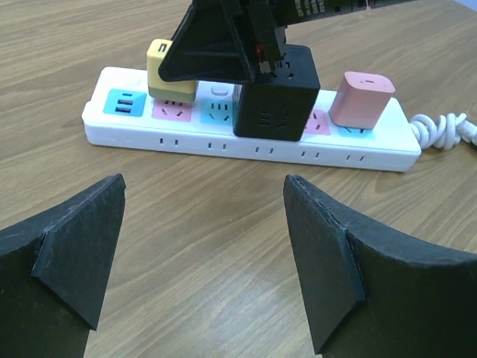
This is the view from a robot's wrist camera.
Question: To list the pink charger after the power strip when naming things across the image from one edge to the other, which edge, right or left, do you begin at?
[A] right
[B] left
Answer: B

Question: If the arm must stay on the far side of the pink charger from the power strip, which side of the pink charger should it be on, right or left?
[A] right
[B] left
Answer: A

